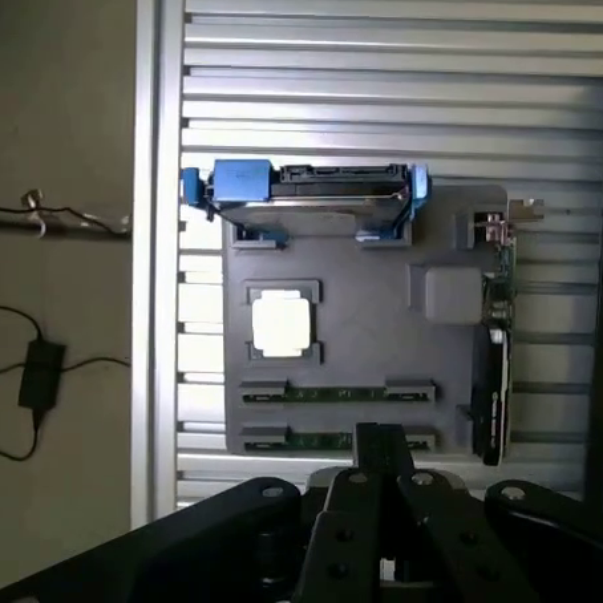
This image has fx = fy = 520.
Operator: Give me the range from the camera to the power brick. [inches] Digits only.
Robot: 50.0
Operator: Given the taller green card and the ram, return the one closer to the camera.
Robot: taller green card
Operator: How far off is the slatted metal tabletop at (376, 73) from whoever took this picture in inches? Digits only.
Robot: 15.9
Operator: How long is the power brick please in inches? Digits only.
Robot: 7.1
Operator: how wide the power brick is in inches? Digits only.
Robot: 3.6
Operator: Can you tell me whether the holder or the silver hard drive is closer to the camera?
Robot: silver hard drive
